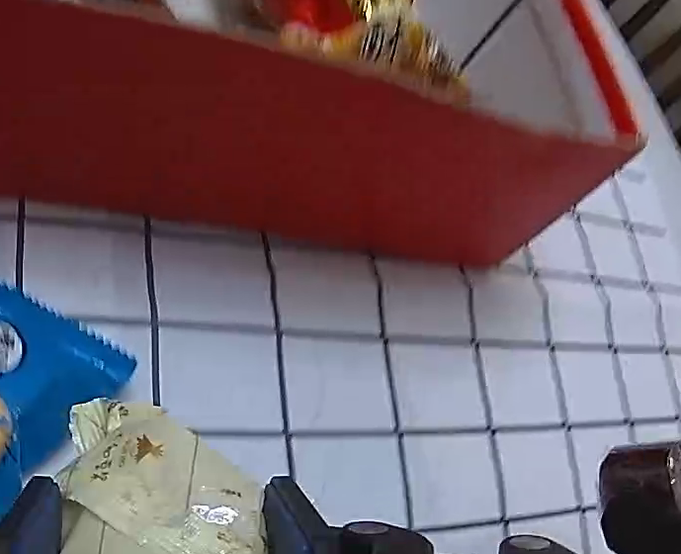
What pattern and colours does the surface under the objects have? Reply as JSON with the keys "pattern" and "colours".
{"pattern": "grid", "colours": ["white", "black"]}
Can you tell me whether point (x=152, y=390) or the point at (x=170, y=539) is closer to the camera?
The point at (x=170, y=539)
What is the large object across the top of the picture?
An open box
The red box at (x=170, y=134) is less than 43cm from camera, true? Return a boolean.
True
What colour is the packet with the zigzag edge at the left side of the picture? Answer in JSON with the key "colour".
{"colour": "blue"}
